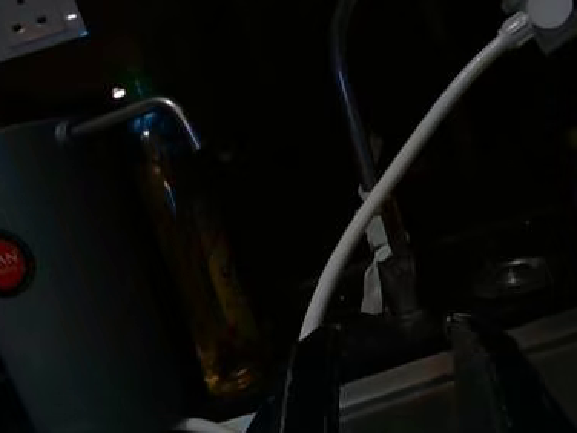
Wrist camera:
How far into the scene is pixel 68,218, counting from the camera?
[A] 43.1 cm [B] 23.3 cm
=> A
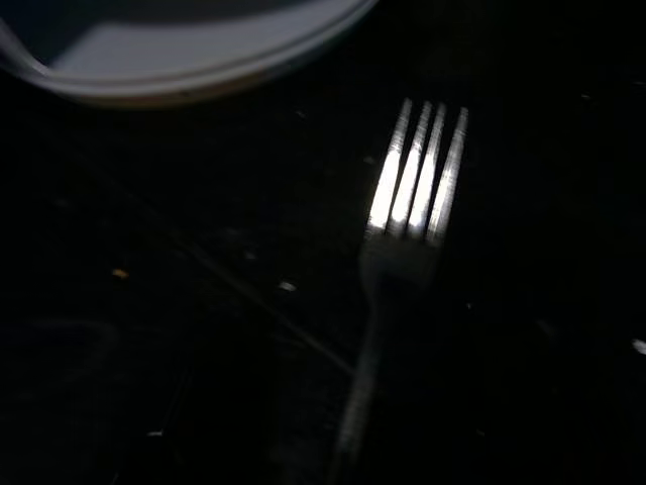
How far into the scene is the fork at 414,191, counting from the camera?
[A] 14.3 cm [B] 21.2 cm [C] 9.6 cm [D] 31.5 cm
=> A
